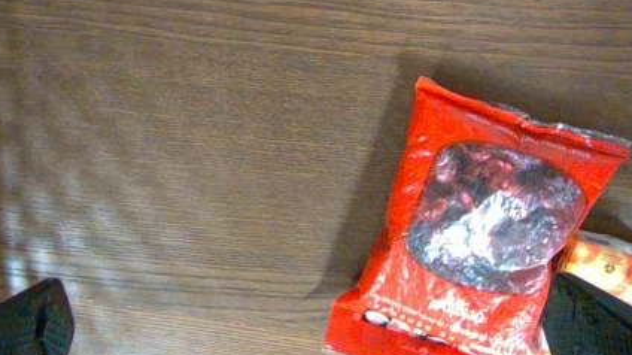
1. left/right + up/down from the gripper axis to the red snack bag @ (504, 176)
The gripper should go 9.8 cm right and 5.7 cm down.
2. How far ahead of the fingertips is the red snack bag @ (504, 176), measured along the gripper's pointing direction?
About 14.1 cm.
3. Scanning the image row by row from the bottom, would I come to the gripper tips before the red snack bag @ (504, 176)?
Yes.
